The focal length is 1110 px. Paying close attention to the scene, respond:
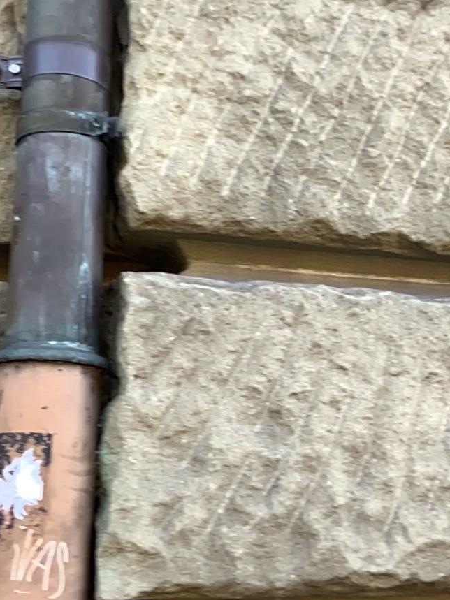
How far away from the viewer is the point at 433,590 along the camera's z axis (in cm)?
160

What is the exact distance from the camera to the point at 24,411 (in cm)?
146

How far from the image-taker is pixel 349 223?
164cm

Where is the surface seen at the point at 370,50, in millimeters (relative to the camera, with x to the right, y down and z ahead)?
(223, -383, 1690)

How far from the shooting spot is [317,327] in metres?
1.56

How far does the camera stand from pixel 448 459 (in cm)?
158

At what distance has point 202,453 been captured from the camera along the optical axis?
1.49m

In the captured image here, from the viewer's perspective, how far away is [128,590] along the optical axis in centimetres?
146

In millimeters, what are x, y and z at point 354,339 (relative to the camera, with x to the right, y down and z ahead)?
(185, 55, 1573)

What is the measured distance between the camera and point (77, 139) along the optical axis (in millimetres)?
1593

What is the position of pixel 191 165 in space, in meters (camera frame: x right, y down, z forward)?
(-0.05, -0.19, 1.58)

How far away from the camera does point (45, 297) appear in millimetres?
1547
